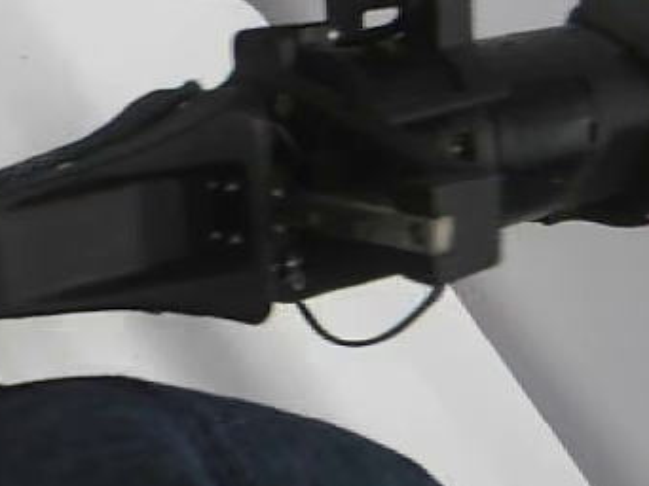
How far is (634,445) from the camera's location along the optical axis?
2.081 feet

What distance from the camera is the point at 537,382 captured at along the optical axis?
2.160ft

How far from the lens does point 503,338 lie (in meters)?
0.666

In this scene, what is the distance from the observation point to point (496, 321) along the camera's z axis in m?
0.666
